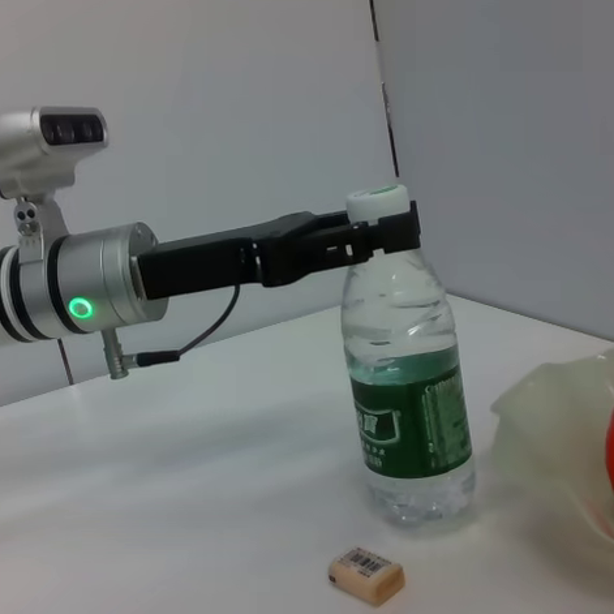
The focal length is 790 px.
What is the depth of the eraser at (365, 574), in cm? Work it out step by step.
True size ≈ 3.3 cm
Edge pixels: (335, 560), (398, 591)
Apparent size = sqrt((398 - 335)^2 + (591 - 560)^2) = 70 px
Depth = focal length * true size / apparent size = 790 * 3.3 / 70 = 37.2 cm
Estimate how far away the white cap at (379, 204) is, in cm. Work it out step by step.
True size ≈ 3.1 cm
Edge pixels: (347, 211), (408, 199)
Apparent size = sqrt((408 - 347)^2 + (211 - 199)^2) = 62 px
Depth = focal length * true size / apparent size = 790 * 3.1 / 62 = 39.5 cm
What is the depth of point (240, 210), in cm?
84.6
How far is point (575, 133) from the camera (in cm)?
61.1
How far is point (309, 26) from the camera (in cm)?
82.7
